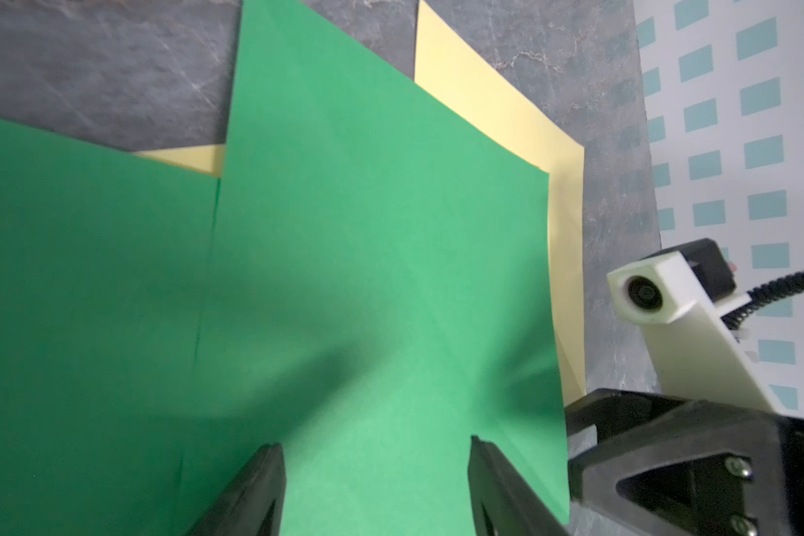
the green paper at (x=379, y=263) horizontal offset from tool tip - 0.004 metres to the right
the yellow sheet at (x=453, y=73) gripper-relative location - 0.041 metres to the right / 0.102 metres up / 0.123 metres forward
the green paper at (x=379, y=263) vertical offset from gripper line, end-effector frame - 0.039 metres up
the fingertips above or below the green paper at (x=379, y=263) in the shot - below
